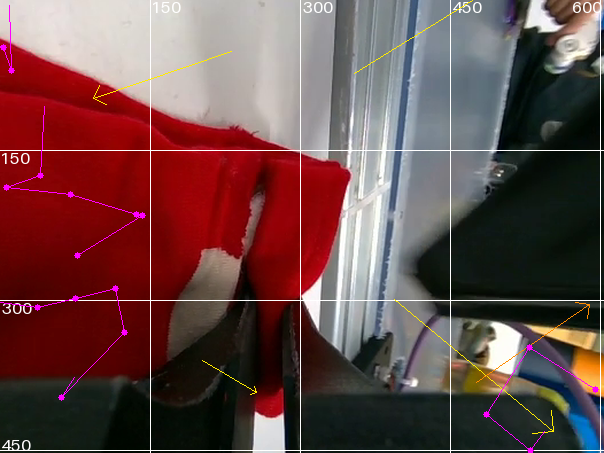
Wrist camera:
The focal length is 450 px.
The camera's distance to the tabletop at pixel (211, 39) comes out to 4.7 inches.
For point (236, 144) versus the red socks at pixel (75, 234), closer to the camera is the red socks at pixel (75, 234).
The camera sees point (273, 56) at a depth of 5.7 inches.
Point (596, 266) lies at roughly 4.4 inches from the camera.
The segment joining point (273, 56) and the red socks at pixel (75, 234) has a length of 3.5 inches.
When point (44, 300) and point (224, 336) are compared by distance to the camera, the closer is point (44, 300).
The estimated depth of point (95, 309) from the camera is 3.5 inches.
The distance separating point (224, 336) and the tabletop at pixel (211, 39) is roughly 3.0 inches.
